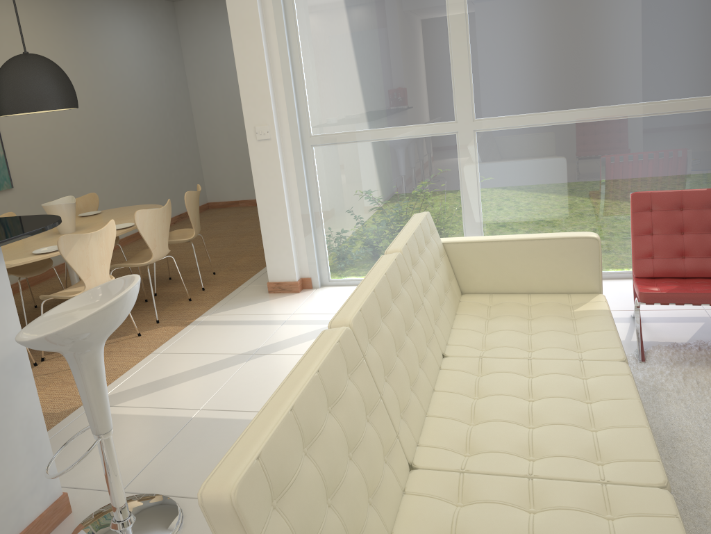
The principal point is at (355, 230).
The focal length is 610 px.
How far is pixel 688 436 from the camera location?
8.50 feet

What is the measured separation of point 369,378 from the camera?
1812mm

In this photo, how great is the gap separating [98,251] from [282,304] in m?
1.44

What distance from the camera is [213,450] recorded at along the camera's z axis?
2942mm

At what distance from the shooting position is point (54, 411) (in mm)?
3541

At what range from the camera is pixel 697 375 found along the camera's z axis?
309 cm

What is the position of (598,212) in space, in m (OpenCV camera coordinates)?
(1.79, -0.13, 4.52)

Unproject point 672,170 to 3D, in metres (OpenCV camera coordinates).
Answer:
(2.23, -0.42, 4.32)

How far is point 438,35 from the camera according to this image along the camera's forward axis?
4.51 metres

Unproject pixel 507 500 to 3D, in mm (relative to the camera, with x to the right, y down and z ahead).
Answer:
(423, 749, 1706)

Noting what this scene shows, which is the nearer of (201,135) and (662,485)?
(662,485)

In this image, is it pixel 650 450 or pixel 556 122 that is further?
pixel 556 122

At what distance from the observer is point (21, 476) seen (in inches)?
93.4

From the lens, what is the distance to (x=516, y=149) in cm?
456

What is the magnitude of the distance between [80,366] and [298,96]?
10.3 ft

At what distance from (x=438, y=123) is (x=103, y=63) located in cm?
497

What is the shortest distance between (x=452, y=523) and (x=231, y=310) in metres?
3.50

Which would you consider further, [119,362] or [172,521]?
[119,362]

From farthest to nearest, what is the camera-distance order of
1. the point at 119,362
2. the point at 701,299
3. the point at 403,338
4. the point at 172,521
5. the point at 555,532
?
the point at 119,362 > the point at 701,299 > the point at 172,521 > the point at 403,338 > the point at 555,532

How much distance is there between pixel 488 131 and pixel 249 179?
5.71 metres

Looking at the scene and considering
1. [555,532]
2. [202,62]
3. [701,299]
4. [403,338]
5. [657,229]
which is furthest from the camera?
[202,62]

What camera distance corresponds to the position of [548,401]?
7.18 ft

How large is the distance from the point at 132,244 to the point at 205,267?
6.73 feet
